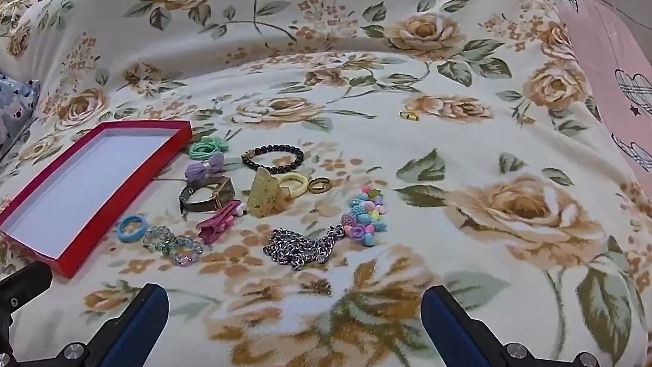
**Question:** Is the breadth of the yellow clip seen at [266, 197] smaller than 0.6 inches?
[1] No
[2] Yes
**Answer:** 1

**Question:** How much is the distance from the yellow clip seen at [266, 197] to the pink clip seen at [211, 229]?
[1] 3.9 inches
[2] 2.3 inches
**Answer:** 2

